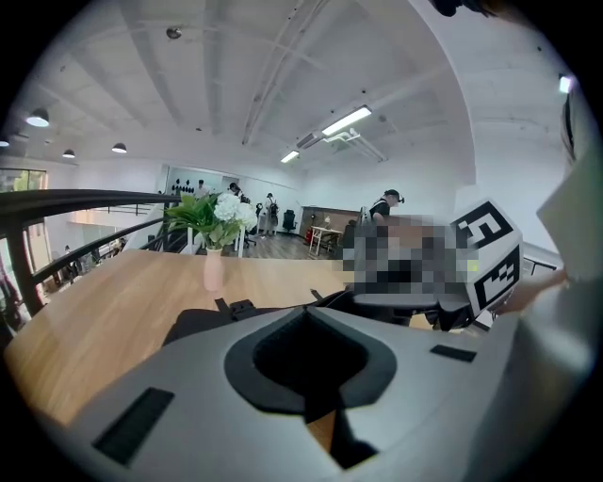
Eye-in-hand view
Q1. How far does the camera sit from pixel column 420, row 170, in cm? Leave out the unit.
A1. 220.8

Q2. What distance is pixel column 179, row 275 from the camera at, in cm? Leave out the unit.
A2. 38.6

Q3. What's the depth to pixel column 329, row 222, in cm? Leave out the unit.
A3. 398.3

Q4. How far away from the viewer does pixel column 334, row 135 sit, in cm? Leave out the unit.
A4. 256.0

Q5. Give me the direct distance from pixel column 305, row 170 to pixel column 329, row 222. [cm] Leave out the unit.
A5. 285.8

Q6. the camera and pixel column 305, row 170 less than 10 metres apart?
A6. Yes.

